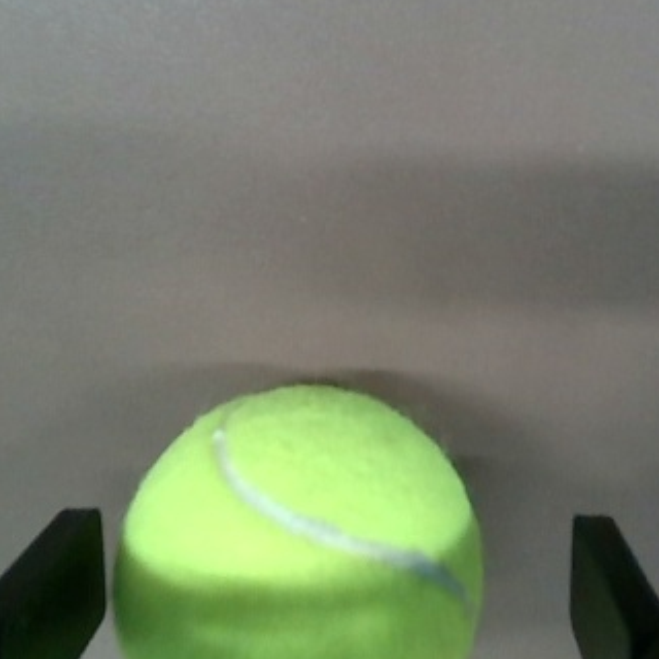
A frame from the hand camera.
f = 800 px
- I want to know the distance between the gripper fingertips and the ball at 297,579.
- Approximately 0.038 m
